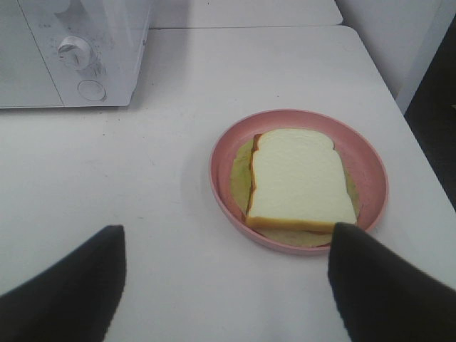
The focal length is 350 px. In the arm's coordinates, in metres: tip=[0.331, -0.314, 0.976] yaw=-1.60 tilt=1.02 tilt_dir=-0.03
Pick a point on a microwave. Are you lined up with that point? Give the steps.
Microwave: at (43, 58)
Going straight down, the gripper lands: below the picture
Gap right in the picture ≈ -0.226 m
Gap up in the picture ≈ 0.331 m
Picture right, in the arm's axes = (cos(yaw), sin(yaw)) = (cos(-1.60), sin(-1.60)) = (-0.029, -1.000)
Picture up, in the arm's axes = (-sin(yaw), cos(yaw)) = (1.000, -0.029)
Move = gap right × picture right + gap up × picture up = -0.226 × (-0.029, -1.000) + 0.331 × (1.000, -0.029) = (0.338, 0.216) m
Target = tip + move = (0.331, -0.314) + (0.338, 0.216) = (0.669, -0.098) m
Length of the move = √(0.338² + 0.216²) = 0.401 m
Lined up (within 0.02 m)? 0.401 ≥ 0.02, so no
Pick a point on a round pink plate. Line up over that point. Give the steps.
Round pink plate: at (372, 164)
Going straight down, the gripper lands: below the picture
Gap right in the picture ≈ 0.184 m
Gap up in the picture ≈ 0.207 m
Picture right, in the arm's axes = (cos(yaw), sin(yaw)) = (cos(-1.60), sin(-1.60)) = (-0.029, -1.000)
Picture up, in the arm's axes = (-sin(yaw), cos(yaw)) = (1.000, -0.029)
Move = gap right × picture right + gap up × picture up = 0.184 × (-0.029, -1.000) + 0.207 × (1.000, -0.029) = (0.202, -0.190) m
Target = tip + move = (0.331, -0.314) + (0.202, -0.190) = (0.533, -0.504) m
Length of the move = √(0.202² + (-0.190)²) = 0.277 m
Lined up before the move (within 0.02 m)? 0.277 ≥ 0.02, so no
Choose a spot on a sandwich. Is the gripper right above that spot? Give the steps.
Sandwich: at (300, 178)
Going straight down, the gripper lands: below the picture
Gap right in the picture ≈ 0.084 m
Gap up in the picture ≈ 0.167 m
Picture right, in the arm's axes = (cos(yaw), sin(yaw)) = (cos(-1.60), sin(-1.60)) = (-0.029, -1.000)
Picture up, in the arm's axes = (-sin(yaw), cos(yaw)) = (1.000, -0.029)
Move = gap right × picture right + gap up × picture up = 0.084 × (-0.029, -1.000) + 0.167 × (1.000, -0.029) = (0.165, -0.089) m
Target = tip + move = (0.331, -0.314) + (0.165, -0.089) = (0.496, -0.403) m
Length of the move = √(0.165² + (-0.089)²) = 0.187 m
Lined up (within 0.02 m)? 0.187 ≥ 0.02, so no
